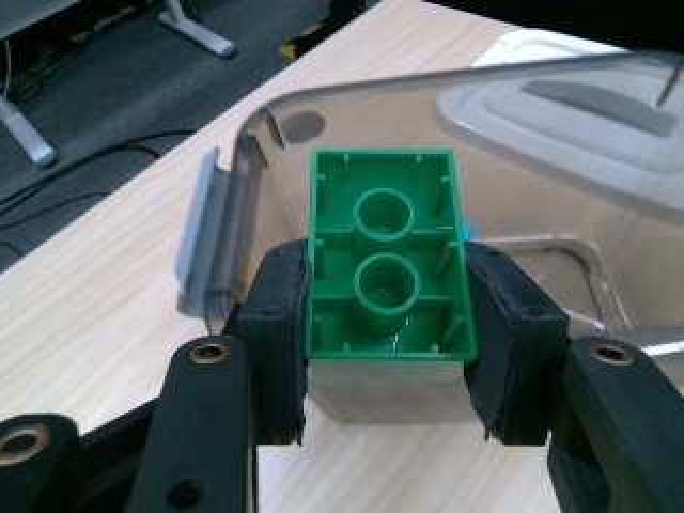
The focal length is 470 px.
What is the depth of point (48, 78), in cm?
185.8
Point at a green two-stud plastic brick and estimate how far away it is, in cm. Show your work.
Location: (385, 253)
Endpoints: (308, 255), (464, 255)
Size in pixels = 464 - 308 = 156 px
True size ≈ 3.2 cm
Depth = focal length × true size / size in pixels = 470 × 3.2 / 156 = 9.6 cm
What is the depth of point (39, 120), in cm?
168.0
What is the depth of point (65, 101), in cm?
173.6
